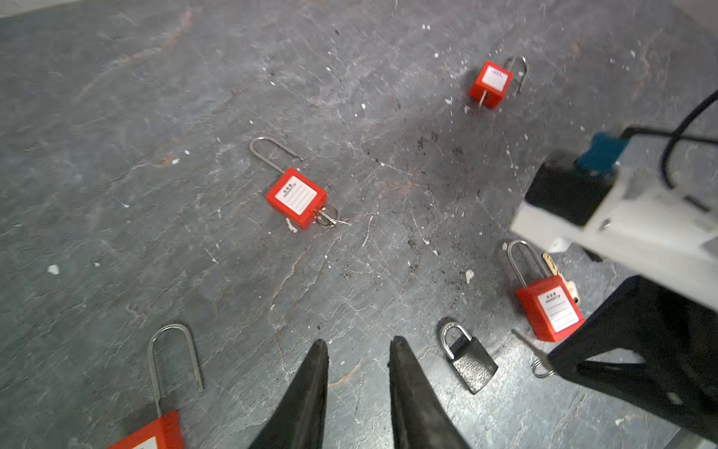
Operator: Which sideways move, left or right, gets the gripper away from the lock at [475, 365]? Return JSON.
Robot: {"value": "left"}
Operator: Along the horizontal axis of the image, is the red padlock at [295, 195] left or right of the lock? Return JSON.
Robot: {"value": "left"}
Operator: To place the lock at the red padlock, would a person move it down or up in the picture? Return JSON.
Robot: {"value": "up"}
